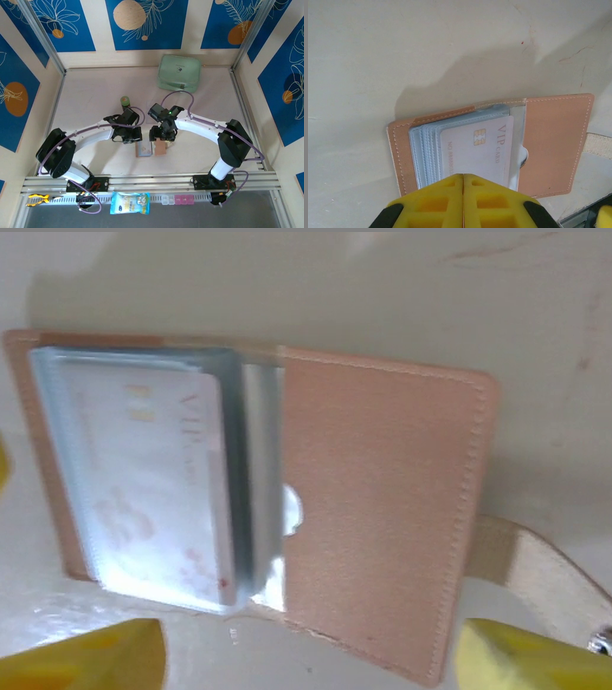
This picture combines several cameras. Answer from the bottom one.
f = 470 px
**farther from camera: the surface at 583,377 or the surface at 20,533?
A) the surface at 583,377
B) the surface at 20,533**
B

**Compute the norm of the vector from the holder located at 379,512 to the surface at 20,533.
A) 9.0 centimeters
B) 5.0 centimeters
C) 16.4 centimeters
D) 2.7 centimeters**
C

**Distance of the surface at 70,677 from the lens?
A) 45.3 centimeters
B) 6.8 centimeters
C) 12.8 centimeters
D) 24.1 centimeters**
B

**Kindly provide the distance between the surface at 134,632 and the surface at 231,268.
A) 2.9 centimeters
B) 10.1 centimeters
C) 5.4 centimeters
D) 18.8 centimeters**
B

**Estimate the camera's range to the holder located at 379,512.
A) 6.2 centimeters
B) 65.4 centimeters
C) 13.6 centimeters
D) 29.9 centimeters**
C

